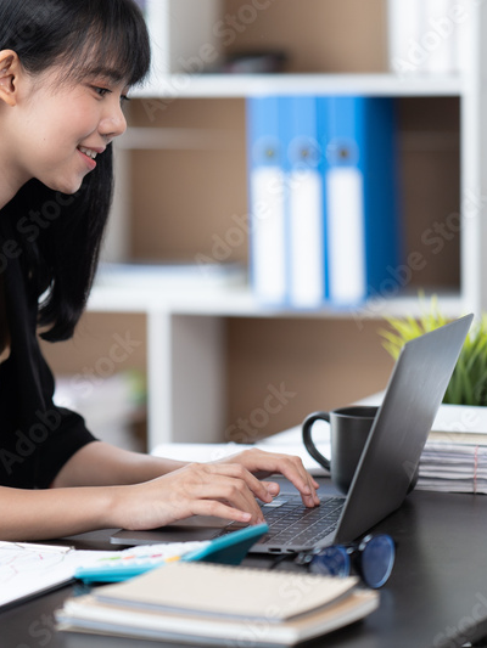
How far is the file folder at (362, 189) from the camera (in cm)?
422.9
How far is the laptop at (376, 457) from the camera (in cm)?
310.2
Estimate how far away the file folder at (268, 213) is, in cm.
424.8
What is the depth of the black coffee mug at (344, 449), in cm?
337.8
